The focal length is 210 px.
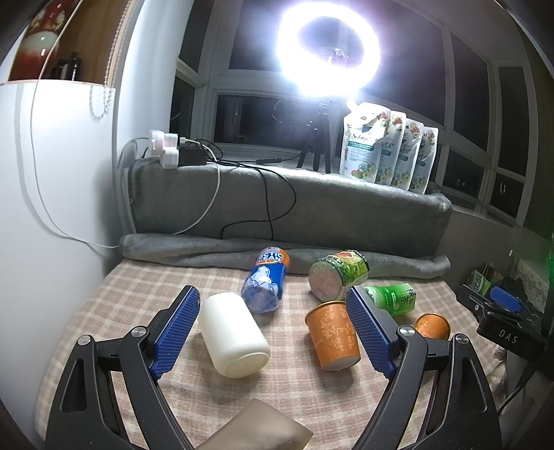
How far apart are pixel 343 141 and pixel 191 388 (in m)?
0.625

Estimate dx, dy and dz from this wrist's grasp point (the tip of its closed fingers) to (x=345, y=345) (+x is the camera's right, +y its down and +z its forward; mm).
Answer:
(88, 105, 90)

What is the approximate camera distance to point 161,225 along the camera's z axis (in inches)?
17.21

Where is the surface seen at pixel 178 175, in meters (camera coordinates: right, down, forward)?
(-0.194, -0.111, 0.395)

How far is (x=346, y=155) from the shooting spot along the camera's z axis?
0.530 metres

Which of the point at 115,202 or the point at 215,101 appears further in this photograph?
the point at 215,101

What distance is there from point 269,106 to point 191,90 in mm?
432

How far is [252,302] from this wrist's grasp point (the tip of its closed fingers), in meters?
0.201

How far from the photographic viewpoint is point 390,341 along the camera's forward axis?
65 millimetres

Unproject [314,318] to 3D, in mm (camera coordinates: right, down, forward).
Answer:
(57, 120, 269)

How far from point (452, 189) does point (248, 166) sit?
163.1 cm

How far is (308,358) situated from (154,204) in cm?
42.1

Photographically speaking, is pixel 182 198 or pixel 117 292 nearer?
pixel 117 292

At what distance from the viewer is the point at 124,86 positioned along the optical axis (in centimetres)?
32.1

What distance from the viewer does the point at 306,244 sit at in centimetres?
46.6

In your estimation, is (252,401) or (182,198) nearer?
(252,401)

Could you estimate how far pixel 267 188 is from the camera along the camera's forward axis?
41.2 cm

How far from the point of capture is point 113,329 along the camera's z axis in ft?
0.756

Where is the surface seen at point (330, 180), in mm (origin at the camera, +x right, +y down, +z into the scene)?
(117, -101, 418)

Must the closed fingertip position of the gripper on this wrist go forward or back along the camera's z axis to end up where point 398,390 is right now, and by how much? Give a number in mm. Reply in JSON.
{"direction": "back", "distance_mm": 89}

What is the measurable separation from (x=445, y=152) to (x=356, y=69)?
1213 millimetres

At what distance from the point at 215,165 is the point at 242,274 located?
0.737 ft

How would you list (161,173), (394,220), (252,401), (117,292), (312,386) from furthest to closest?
(394,220)
(161,173)
(117,292)
(312,386)
(252,401)

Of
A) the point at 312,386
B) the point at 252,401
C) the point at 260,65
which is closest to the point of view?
the point at 252,401

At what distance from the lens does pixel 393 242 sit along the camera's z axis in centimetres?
47.1

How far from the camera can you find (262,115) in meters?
1.043

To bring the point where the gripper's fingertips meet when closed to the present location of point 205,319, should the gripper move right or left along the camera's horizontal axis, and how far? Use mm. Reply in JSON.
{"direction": "left", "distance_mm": 83}
